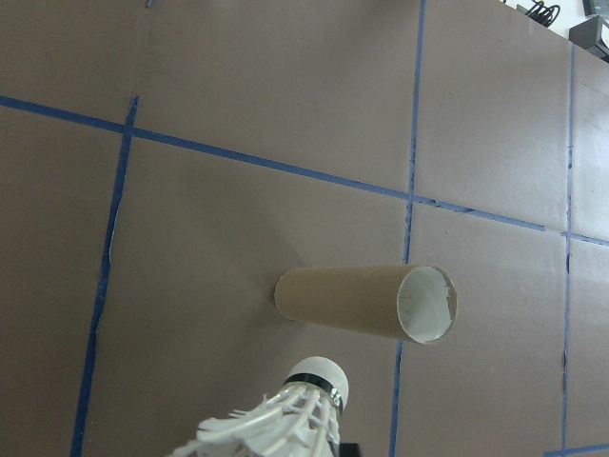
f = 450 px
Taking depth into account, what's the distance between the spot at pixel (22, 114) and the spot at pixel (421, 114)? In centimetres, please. Just about 42.2 cm.
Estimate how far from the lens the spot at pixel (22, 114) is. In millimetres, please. 366 mm or so.
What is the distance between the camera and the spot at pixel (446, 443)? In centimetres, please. The camera is 51.7 cm from the spot at pixel (446, 443).
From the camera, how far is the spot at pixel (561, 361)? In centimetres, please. About 62.3 cm.
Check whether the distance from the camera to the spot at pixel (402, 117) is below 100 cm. yes
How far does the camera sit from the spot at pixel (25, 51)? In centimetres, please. Its depth is about 37.2 cm.
